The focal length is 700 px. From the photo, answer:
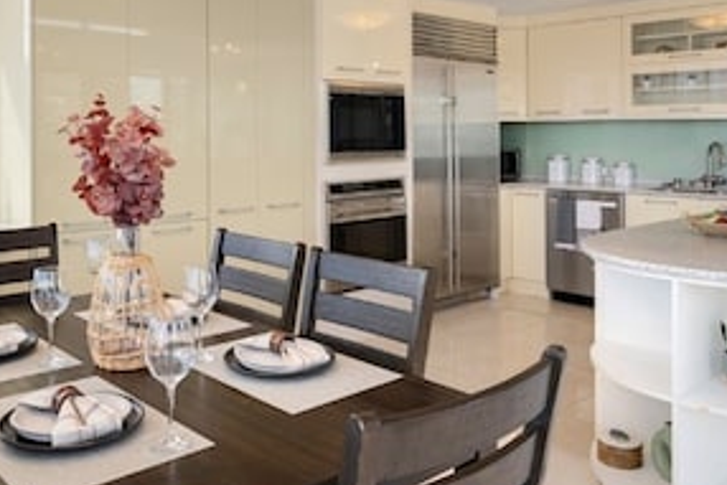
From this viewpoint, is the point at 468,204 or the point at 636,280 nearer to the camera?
the point at 636,280

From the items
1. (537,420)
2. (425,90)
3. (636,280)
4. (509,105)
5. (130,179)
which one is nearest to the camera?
(537,420)

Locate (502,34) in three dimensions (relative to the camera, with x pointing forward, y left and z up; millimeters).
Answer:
(5817, -1151, 1776)

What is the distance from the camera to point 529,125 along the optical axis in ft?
21.1

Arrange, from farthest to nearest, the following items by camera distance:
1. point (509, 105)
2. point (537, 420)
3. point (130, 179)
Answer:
1. point (509, 105)
2. point (130, 179)
3. point (537, 420)

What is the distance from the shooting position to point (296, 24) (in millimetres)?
3959

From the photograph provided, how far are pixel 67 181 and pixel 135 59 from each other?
0.67 metres

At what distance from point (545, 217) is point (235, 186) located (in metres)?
2.77

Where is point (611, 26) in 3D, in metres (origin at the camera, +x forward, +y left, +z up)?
(5.35, -1.88, 1.68)

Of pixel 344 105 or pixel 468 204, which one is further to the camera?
pixel 468 204

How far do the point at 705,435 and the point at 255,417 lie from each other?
5.58 feet

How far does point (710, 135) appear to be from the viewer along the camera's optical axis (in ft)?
18.4

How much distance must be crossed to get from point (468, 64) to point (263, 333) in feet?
12.7

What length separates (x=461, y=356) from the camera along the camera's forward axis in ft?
13.9

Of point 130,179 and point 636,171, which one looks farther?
point 636,171

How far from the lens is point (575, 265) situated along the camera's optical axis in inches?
213

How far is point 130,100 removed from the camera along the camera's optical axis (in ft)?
10.5

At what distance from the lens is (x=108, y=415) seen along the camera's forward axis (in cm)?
130

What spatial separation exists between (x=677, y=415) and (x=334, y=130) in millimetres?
2528

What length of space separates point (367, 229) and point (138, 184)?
3.02 meters

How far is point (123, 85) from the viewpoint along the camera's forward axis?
316 centimetres

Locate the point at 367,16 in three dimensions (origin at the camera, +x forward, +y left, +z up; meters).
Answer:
(4.36, -0.02, 1.47)

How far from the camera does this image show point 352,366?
5.60ft
